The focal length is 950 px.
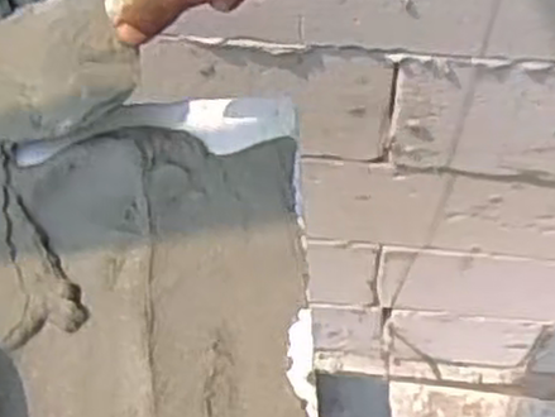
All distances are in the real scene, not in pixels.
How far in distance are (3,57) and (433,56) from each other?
0.37 meters

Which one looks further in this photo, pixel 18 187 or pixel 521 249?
pixel 521 249

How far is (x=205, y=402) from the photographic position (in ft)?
1.57

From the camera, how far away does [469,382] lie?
1506 mm

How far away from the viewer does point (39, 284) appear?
1.645 feet

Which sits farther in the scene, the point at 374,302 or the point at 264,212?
the point at 374,302

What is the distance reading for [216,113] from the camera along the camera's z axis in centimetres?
55.6

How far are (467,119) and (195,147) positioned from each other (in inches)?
15.70

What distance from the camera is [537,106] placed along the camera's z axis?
0.83 meters

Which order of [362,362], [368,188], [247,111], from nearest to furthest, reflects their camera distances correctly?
[247,111], [368,188], [362,362]

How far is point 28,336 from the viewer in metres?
0.49

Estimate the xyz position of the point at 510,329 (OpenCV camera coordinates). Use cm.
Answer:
(32.4, 16.8, 132.6)

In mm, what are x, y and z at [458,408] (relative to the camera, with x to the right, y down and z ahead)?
(106, 118, 560)

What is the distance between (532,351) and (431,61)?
0.73 m

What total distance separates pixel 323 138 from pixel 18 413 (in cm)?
52.6

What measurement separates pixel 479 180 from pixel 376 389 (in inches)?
17.92

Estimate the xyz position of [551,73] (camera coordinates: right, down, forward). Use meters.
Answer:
(0.230, -0.113, 0.793)

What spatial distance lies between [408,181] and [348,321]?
0.40 meters

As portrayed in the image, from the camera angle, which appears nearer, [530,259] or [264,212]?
[264,212]

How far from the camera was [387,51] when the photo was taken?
791mm

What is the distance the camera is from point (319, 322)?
1.36 meters

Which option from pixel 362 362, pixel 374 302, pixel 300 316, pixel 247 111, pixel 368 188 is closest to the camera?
pixel 300 316

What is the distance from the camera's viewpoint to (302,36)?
0.79 m
